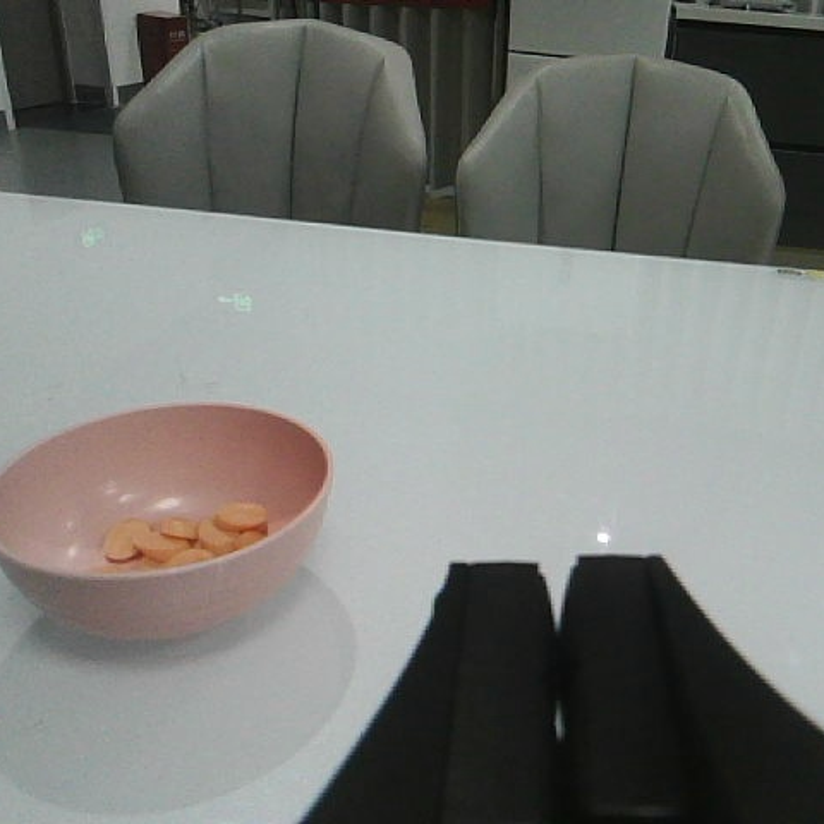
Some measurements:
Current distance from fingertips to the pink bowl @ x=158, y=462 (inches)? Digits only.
13.6

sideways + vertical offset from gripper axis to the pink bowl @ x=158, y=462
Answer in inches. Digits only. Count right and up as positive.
(-7.4, -4.1)

